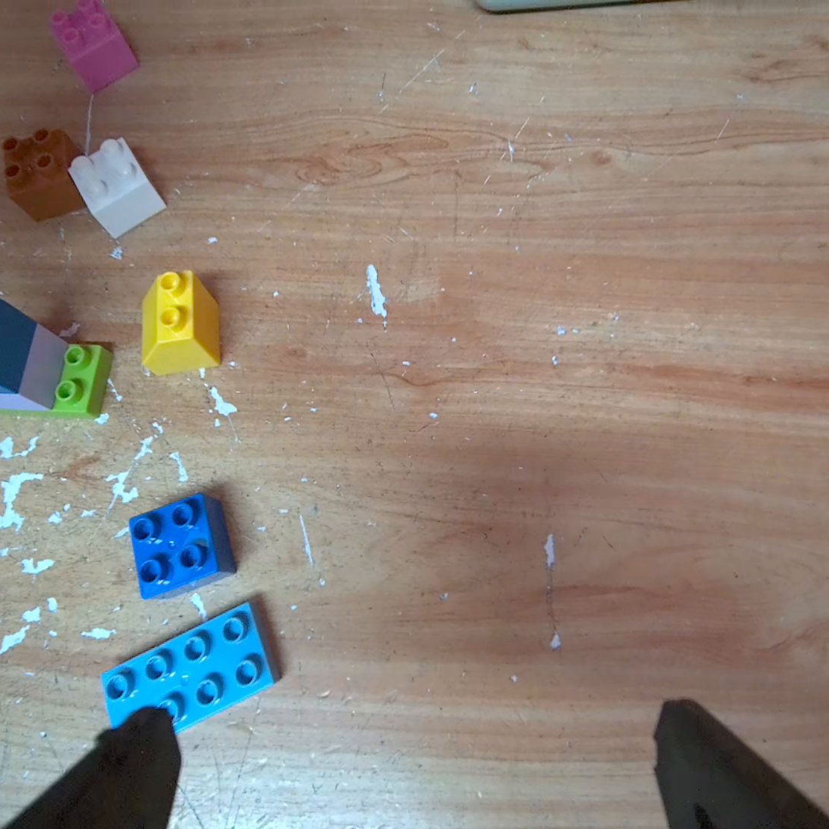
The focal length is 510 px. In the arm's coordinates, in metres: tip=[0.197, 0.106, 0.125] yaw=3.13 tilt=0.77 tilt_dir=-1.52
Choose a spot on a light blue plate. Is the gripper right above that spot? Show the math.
Light blue plate: pixel (191, 666)
Spot straight below the gripper: (435, 665)
Error right in the picture: about -0.096 m
Error up in the picture: about 0.000 m
Picture right, in the arm's axes = (cos(yaw), sin(yaw)) = (cos(3.13), sin(3.13)) = (-1.000, 0.012)
Picture up, in the arm's axes = (-sin(yaw), cos(yaw)) = (-0.012, -1.000)
Move = error right * picture right + error up * picture up = -0.096 * (-1.000, 0.012) + 0.000 * (-0.012, -1.000) = (0.096, -0.001) m
New position = tip + move = (0.197, 0.106) + (0.096, -0.001) = (0.293, 0.105) m
Length of the move = sqrt(0.096^2 + (-0.001)^2) = 0.096 m
Lined up (within 0.02 m)? 0.096 >= 0.02, so no
